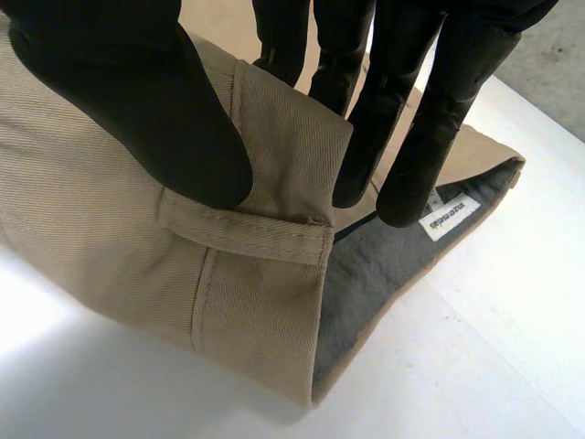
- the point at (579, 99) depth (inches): 21.9
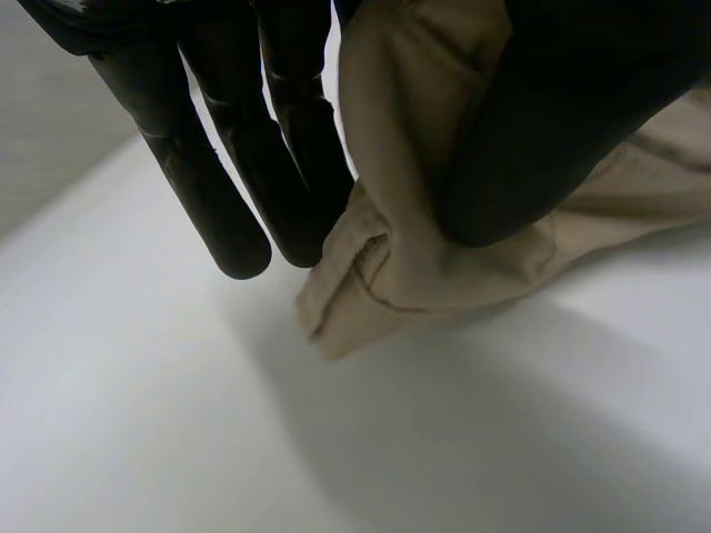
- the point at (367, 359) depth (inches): 11.5
